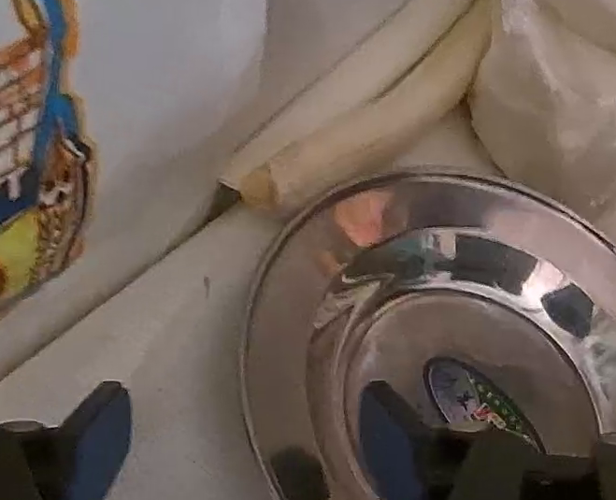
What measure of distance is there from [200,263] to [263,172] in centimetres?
3.3

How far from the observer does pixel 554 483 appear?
9.1 cm

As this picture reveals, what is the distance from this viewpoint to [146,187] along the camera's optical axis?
0.174m

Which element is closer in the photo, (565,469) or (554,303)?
(565,469)

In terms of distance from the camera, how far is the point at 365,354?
202mm

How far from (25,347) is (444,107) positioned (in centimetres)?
17.1

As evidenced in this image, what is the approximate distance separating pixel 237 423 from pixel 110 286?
0.050 metres

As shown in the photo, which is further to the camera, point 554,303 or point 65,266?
point 554,303

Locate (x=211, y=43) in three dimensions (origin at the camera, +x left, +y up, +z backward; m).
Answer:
(0.023, 0.050, -0.163)

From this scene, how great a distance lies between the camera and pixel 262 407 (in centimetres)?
16.7

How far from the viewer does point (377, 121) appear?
0.235m

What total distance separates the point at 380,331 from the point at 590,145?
0.333 ft

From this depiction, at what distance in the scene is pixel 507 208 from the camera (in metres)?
0.235

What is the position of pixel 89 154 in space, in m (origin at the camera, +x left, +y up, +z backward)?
(0.048, 0.021, -0.148)

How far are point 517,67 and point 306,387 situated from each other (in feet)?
0.425

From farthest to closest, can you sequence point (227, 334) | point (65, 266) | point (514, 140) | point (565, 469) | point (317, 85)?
point (514, 140)
point (317, 85)
point (227, 334)
point (65, 266)
point (565, 469)

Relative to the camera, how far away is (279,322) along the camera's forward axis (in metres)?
0.185

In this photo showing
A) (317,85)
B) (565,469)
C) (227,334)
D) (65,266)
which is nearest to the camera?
(565,469)

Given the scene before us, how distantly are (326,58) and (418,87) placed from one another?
0.147 ft

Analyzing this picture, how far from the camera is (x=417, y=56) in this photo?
0.824 ft

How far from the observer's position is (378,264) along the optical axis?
0.703 feet

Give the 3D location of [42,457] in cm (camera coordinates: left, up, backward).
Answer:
(3.8, -3.0, -9.3)

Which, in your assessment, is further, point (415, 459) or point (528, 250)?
point (528, 250)
